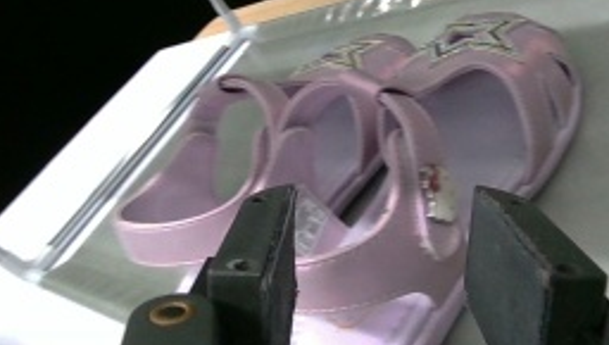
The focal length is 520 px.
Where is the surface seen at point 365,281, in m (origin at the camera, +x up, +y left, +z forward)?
(-0.027, -0.015, 0.126)

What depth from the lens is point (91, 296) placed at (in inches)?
11.20

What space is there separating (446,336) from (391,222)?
0.055 m

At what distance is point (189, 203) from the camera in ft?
0.710

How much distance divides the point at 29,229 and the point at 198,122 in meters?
0.282

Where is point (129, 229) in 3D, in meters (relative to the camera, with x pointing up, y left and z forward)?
(-0.019, 0.059, 0.177)

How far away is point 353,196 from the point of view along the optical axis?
0.732 ft

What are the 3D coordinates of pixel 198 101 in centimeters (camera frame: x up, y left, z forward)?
(2.8, 4.1, 20.7)

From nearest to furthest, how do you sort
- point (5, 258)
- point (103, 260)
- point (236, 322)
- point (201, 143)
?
point (236, 322) < point (201, 143) < point (103, 260) < point (5, 258)

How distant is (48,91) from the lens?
962 mm

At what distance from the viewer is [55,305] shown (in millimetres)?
316

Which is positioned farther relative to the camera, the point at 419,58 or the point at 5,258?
the point at 5,258

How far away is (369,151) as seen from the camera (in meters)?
0.223

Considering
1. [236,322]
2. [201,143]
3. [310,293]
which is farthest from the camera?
[201,143]

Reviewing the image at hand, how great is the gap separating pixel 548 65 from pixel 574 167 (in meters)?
0.039

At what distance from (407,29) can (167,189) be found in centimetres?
17.0

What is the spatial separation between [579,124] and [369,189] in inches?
3.42

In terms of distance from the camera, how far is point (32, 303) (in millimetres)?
334

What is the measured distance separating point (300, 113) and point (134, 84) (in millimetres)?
404

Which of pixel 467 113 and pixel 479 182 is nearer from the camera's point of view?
pixel 479 182

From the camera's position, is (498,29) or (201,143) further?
(201,143)

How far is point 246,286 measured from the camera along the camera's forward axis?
69mm

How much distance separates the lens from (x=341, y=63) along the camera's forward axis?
0.229m
